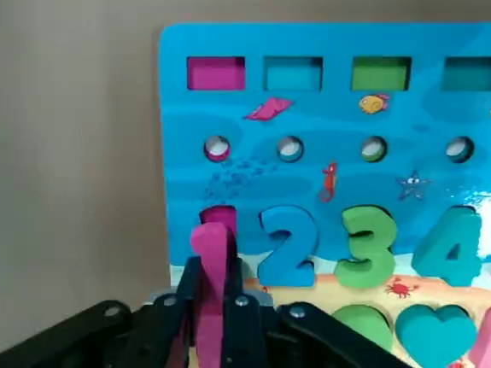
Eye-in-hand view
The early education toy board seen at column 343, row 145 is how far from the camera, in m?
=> 0.157 m
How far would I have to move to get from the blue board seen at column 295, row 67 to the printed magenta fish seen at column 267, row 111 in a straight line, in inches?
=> 0.9 in
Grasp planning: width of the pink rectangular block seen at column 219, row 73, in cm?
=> 1.5 cm
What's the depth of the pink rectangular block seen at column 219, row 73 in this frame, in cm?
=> 15.3 cm
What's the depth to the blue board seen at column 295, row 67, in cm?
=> 15.2 cm
